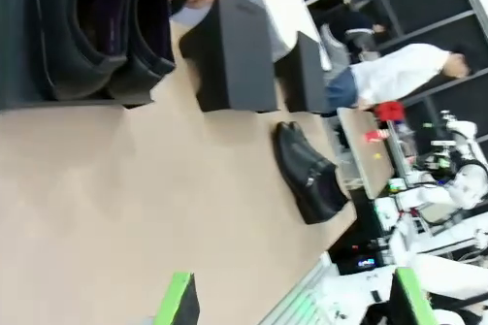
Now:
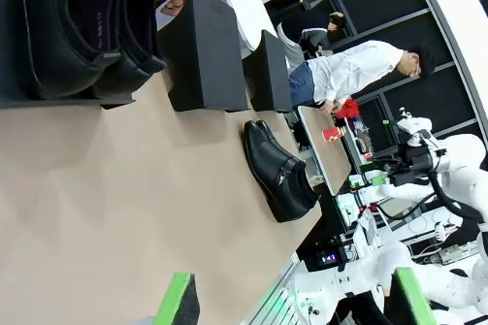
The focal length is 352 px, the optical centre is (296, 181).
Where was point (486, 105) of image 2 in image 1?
out of view
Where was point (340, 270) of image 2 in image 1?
[369, 274]
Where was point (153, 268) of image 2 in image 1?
[168, 265]
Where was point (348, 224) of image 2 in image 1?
[386, 229]
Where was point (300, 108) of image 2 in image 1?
[339, 109]
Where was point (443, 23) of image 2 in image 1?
[487, 25]
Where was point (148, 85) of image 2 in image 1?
[172, 86]
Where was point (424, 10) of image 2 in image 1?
[468, 12]
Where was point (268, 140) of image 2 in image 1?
[298, 141]
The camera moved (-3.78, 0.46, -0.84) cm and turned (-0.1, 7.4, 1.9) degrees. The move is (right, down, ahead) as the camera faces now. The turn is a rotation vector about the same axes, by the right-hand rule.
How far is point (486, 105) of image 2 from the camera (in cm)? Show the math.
Match in image 1: out of view, so can't triangulate
Estimated depth ~ 383.1 cm
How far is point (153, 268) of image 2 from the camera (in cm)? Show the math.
Match in image 1: (168, 265)
Lens distortion: too large to triangulate
Estimated depth ~ 42.7 cm
